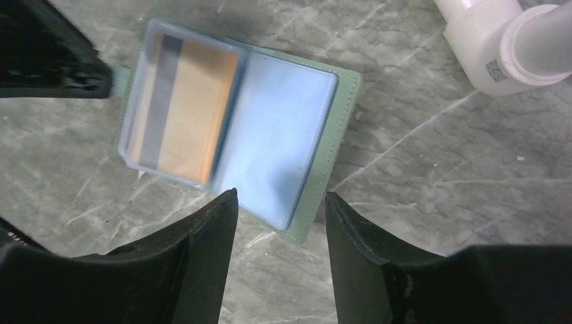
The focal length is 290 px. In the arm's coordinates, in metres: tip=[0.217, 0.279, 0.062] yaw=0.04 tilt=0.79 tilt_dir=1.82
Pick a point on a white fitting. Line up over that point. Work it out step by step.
White fitting: at (485, 21)
Going straight down, the gripper lands at: (288, 190)
Error right in the image ≈ 0.097 m
Error up in the image ≈ 0.085 m
Image right, in the arm's axes = (cos(yaw), sin(yaw)) = (cos(0.04), sin(0.04)) = (0.999, 0.040)
Image up, in the arm's axes = (-sin(yaw), cos(yaw)) = (-0.040, 0.999)
Move = error right × image right + error up × image up = 0.097 × (0.999, 0.040) + 0.085 × (-0.040, 0.999) = (0.094, 0.089) m
Goal = tip + move = (0.217, 0.279) + (0.094, 0.089) = (0.311, 0.368) m
Length of the move = √(0.094² + 0.089²) = 0.129 m
Lined up already (within 0.02 m)? 0.129 ≥ 0.02, so no
